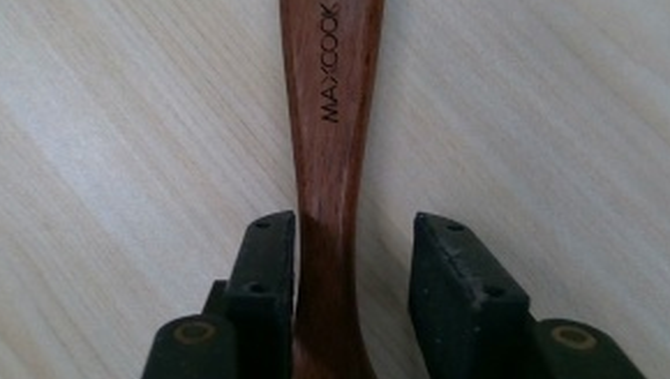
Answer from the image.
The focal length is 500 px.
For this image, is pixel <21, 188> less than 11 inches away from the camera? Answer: yes
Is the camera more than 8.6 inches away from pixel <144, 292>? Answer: no
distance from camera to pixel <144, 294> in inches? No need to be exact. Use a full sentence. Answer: Along the camera's viewing axis, pixel <144, 294> is 5 inches out.
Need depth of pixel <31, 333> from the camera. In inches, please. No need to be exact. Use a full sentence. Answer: From the lens, pixel <31, 333> is about 5 inches away.
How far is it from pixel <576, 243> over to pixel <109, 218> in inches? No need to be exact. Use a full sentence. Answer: The distance separating pixel <576, 243> and pixel <109, 218> is roughly 4 inches.
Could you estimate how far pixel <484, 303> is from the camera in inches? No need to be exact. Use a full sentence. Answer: From the viewpoint of this photo, pixel <484, 303> is 3 inches away.
